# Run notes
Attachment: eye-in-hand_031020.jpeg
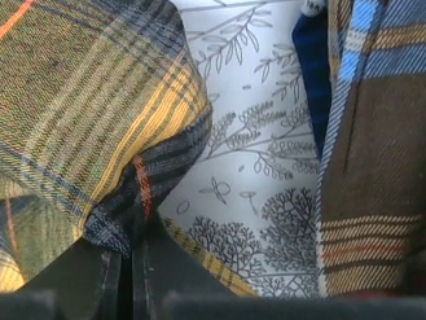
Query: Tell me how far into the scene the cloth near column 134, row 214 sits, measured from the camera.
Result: Close to 11.8 centimeters.
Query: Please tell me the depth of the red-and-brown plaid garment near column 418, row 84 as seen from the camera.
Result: About 14.3 centimeters from the camera.
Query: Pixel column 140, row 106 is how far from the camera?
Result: I'd say 12.3 centimeters.
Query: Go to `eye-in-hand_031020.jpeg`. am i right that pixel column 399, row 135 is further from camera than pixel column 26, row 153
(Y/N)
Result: Y.
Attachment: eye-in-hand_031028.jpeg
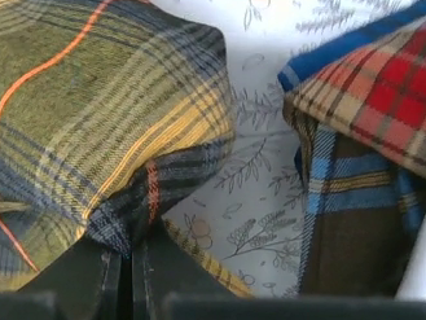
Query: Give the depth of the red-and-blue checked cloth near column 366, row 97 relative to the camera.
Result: It's about 17.0 centimeters away.
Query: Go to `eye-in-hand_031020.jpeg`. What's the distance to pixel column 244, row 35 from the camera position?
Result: That's 20.5 centimeters.
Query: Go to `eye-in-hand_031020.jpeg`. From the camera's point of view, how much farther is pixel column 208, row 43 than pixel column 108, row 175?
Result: By about 9.2 centimeters.
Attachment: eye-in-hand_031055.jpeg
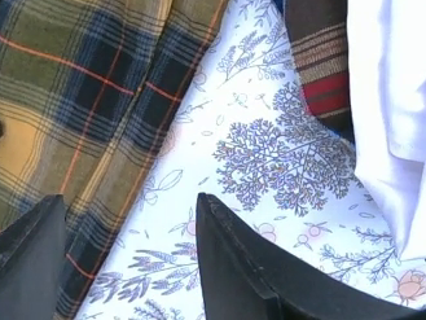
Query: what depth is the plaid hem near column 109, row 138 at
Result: 33.6 centimeters or so.
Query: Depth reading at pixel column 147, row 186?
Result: Its depth is about 34.7 centimeters.
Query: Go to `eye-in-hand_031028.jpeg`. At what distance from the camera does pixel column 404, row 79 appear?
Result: Depth: 16.3 centimeters.
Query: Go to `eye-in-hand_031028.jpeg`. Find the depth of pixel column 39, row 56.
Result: Somewhere near 12.6 centimeters.
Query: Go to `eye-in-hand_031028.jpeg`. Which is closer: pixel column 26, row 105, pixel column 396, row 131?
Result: Going with pixel column 26, row 105.
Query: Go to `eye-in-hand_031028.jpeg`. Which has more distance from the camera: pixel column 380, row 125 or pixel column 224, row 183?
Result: Pixel column 224, row 183 sits farther back.
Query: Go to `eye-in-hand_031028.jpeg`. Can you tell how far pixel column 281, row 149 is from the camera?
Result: Roughly 26.1 centimeters from the viewpoint.
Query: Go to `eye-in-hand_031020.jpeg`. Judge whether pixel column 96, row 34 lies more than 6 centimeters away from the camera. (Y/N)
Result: Y.
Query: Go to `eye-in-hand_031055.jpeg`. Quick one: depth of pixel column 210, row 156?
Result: Maybe 34.0 centimeters.
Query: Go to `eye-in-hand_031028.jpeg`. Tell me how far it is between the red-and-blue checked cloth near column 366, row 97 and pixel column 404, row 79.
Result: approx 1.2 centimeters
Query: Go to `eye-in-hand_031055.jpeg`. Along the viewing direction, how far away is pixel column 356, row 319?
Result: About 6.6 centimeters.
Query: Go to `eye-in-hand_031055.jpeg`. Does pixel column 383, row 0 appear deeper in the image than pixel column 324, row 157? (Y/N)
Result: N.
